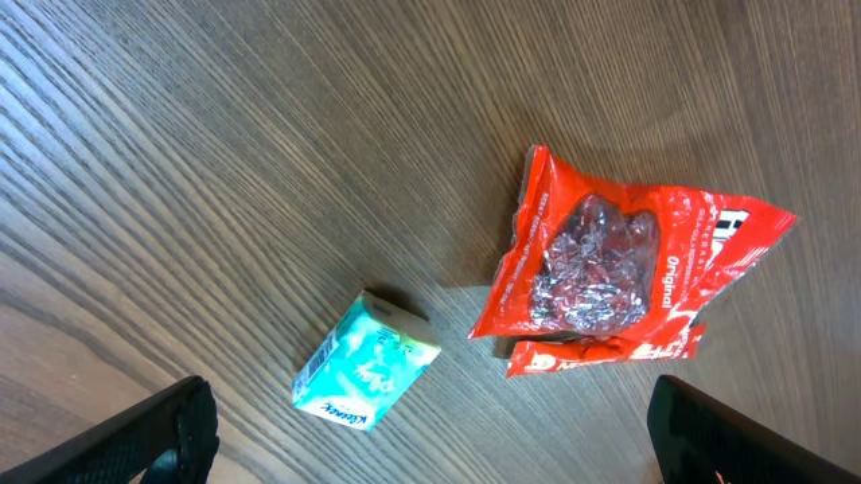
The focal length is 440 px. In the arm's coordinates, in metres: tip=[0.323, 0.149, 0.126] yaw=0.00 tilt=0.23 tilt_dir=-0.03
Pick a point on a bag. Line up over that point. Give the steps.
Bag: at (626, 254)
Where the gripper would land: (367, 188)
Offset right in the image ≈ 0.130 m
Offset up in the image ≈ -0.034 m
Image right, in the arm's axes = (cos(yaw), sin(yaw)) = (cos(0.00), sin(0.00)) = (1.000, 0.000)
Image up, in the arm's axes = (-sin(yaw), cos(yaw)) = (0.000, 1.000)
Move = offset right × image right + offset up × image up = 0.130 × (1.000, 0.000) + (-0.034) × (0.000, 1.000) = (0.130, -0.034) m
Target = tip + move = (0.323, 0.149) + (0.130, -0.034) = (0.453, 0.115) m
Distance to move = √(0.130² + (-0.034)²) = 0.134 m
Already lined up (within 0.02 m)? 0.134 ≥ 0.02, so no
